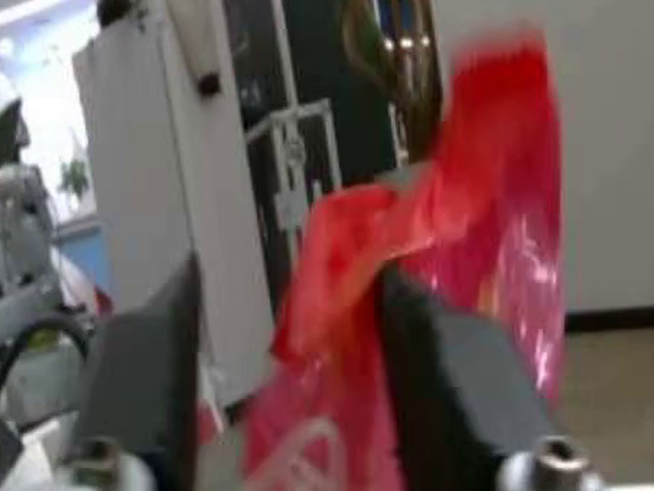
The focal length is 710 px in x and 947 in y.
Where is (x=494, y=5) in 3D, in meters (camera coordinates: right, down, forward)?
(0.452, -0.496, 2.071)

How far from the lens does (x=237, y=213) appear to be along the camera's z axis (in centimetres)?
209.5

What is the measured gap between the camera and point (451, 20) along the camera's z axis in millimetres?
2142

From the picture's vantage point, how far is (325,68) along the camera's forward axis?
2.90 m

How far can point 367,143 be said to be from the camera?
293.9 cm

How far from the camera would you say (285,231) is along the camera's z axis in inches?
89.89

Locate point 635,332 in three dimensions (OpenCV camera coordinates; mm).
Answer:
(804, 177, 1968)

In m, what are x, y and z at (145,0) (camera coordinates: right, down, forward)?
(-0.514, -0.516, 1.975)

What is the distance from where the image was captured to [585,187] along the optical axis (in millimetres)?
1980

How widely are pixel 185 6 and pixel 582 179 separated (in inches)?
44.66

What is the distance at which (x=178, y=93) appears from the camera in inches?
77.46

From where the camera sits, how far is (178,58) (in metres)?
1.98

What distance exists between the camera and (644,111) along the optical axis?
1.89m
